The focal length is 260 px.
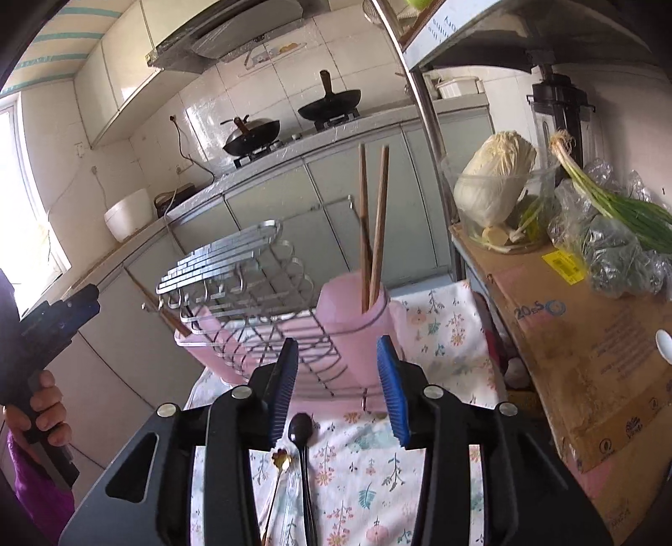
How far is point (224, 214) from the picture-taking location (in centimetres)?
105.3

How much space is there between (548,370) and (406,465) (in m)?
0.185

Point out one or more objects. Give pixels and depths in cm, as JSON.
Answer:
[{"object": "pink cup", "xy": [357, 324], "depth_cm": 19.4}]

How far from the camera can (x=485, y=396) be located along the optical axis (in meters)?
0.227

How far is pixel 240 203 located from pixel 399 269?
0.764 meters

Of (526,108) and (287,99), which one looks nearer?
(526,108)

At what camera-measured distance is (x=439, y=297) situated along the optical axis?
373 mm

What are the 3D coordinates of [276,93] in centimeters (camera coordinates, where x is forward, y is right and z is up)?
(119.8, -35.4, 106.7)

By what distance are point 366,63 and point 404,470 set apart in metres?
1.640

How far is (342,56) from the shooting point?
105.8cm

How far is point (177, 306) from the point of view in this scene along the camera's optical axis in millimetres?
212

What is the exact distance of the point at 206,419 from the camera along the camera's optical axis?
0.065 metres

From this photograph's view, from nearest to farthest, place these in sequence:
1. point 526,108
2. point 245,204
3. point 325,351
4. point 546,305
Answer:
point 325,351 < point 546,305 < point 526,108 < point 245,204

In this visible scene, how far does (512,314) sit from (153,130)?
7.024 feet

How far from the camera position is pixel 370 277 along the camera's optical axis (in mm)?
210

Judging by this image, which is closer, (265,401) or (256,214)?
(265,401)

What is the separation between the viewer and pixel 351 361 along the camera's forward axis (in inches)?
9.24

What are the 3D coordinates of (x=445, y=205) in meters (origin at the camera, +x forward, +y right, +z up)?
(0.524, 0.240, 0.159)
